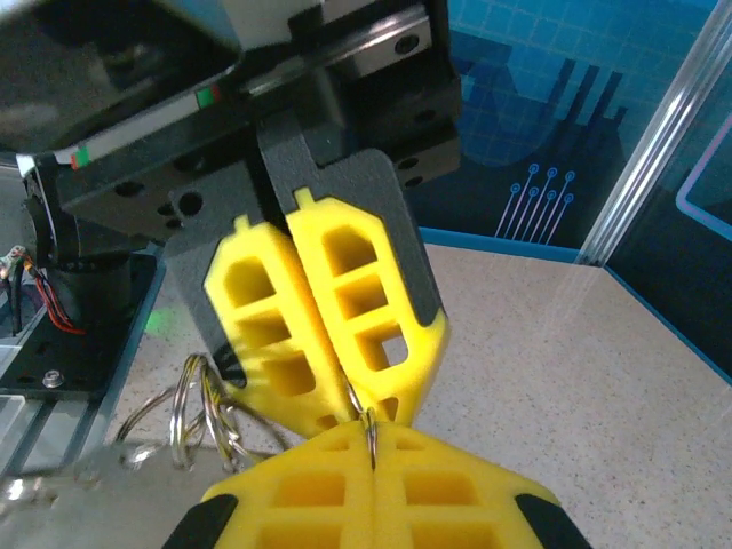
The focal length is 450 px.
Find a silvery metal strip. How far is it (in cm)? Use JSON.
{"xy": [710, 54], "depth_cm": 66.8}
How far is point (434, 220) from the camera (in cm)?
78.8
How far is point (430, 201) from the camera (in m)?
0.768
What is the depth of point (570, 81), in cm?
68.7
